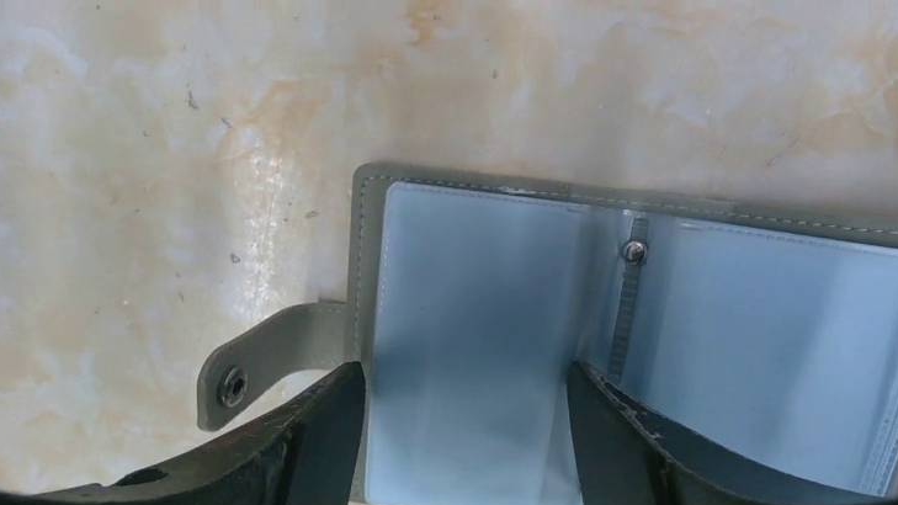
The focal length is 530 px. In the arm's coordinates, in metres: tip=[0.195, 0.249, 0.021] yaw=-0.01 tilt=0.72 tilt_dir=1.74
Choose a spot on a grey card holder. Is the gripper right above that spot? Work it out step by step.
Grey card holder: at (796, 327)
Spot straight below the gripper: (466, 370)
Offset right in the picture ~ 0.088 m
Offset up in the picture ~ 0.016 m
Picture right, in the arm's axes = (cos(yaw), sin(yaw)) = (cos(-0.01), sin(-0.01)) = (1.000, -0.010)
Picture up, in the arm's axes = (-sin(yaw), cos(yaw)) = (0.010, 1.000)
Move = offset right * picture right + offset up * picture up = 0.088 * (1.000, -0.010) + 0.016 * (0.010, 1.000) = (0.088, 0.015) m
Target = tip + move = (0.195, 0.249) + (0.088, 0.015) = (0.283, 0.264) m
Length of the move = sqrt(0.088**2 + 0.015**2) = 0.089 m
Lined up (within 0.02 m)? 0.089 >= 0.02, so no
